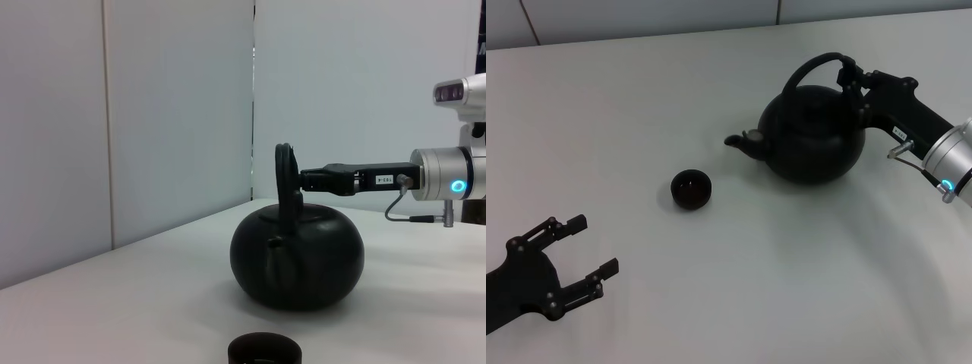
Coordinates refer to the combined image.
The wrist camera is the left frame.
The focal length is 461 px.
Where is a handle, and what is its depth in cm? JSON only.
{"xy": [285, 171], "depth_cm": 41.5}
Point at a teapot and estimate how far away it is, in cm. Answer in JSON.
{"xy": [297, 254], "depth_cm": 40.5}
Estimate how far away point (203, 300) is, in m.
0.476
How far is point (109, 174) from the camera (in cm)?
62.8
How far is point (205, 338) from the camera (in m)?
0.399
